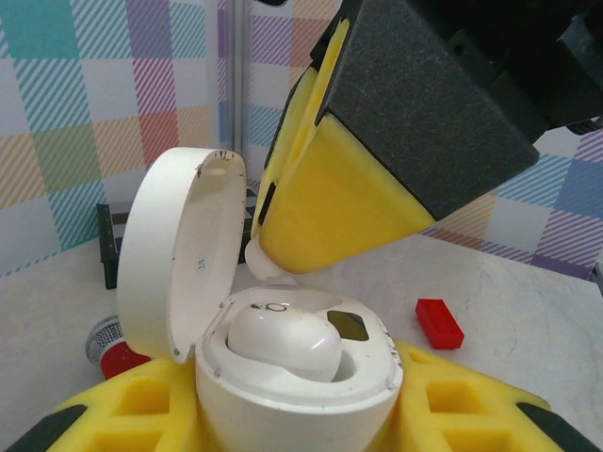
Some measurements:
Operator: Tell me the actual length of the red block.
Robot: 69mm
Operator: More than 90mm wide: is that true of the red block?
Robot: no
Operator: Can you tell how far the red block is from the camera?
Robot: 417mm
Operator: What is the depth value of the open charging case?
Robot: 53mm
